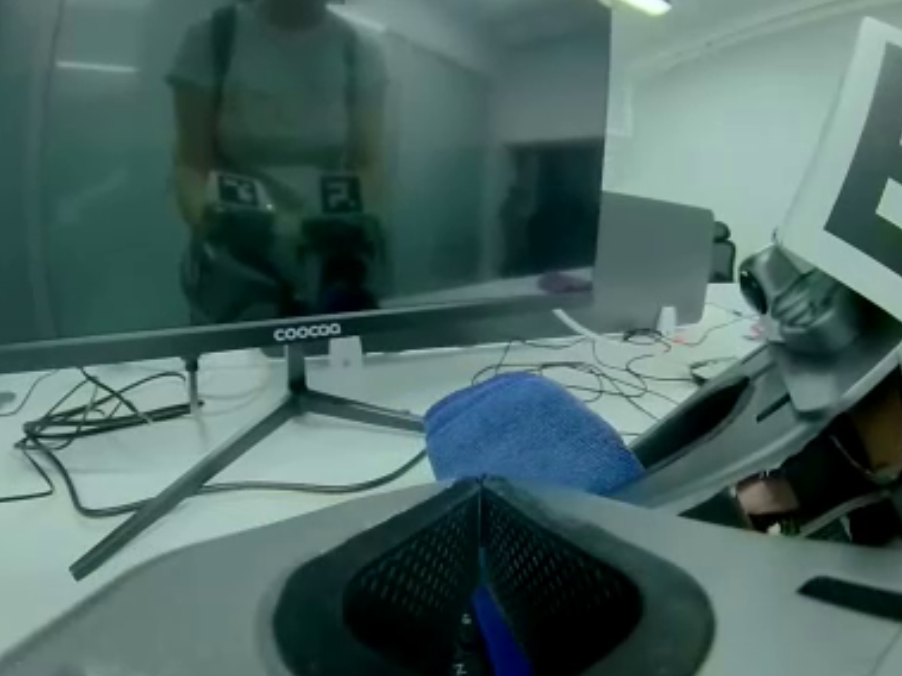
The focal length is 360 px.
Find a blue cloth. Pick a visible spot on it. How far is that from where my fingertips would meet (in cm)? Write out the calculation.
Where the fingertips would meet: pixel (495, 467), depth: about 11.0 cm
Blue cloth: pixel (522, 429), depth: about 14.4 cm
Forward = object depth - fingertip depth = 14.4 - 11.0 = 3.4 cm
Right of the fingertips: about 1.4 cm
Down from the fingertips: about 0.0 cm
Distance = sqrt(forward^2 + right^2 + down^2) = sqrt(3.4^2 + 1.4^2 + 0.0^2) = 3.7 cm
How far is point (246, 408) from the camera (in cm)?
30.9
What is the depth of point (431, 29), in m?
0.240
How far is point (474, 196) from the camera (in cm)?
29.6
